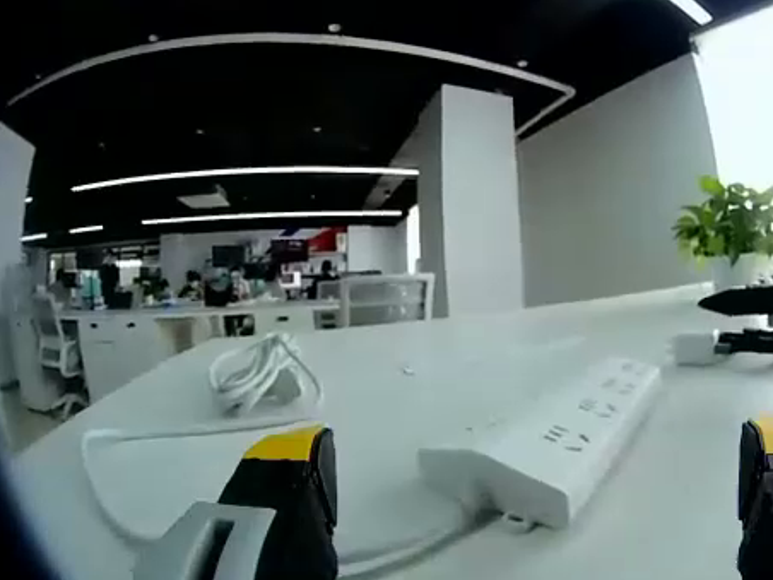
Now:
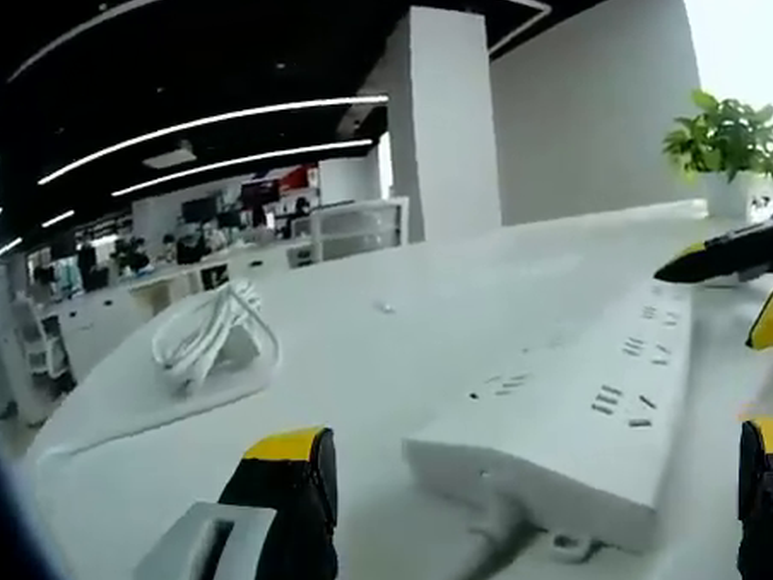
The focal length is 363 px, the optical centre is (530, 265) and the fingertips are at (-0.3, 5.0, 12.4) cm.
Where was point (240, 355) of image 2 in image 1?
[284, 393]
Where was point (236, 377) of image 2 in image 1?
[281, 409]
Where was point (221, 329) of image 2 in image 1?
[271, 370]
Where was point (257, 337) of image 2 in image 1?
[301, 381]
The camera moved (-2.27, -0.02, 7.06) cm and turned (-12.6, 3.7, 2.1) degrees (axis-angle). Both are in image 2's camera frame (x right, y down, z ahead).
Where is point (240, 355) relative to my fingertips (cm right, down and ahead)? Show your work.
Match in image 1: (284, 393)
Lens distortion: too large to triangulate
Depth by eye ≈ 21.5 cm
Right of the camera ≈ -23.3 cm
Down from the camera ≈ 7.2 cm
Offset = (right, down, depth) − fingertips = (-23.3, 7.2, 21.5) − (-0.3, 5.0, 12.4) = (-23.0, 2.2, 9.1) cm
Between the fingers? no
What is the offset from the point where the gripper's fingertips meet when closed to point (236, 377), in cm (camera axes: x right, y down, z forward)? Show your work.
Match in image 1: (281, 409)
Lens distortion: too large to triangulate
Depth by eye ≈ 19.5 cm
Right of the camera ≈ -22.0 cm
Down from the camera ≈ 8.4 cm
Offset = (right, down, depth) − fingertips = (-22.0, 8.4, 19.5) − (-0.3, 5.0, 12.4) = (-21.7, 3.4, 7.1) cm
Between the fingers? no
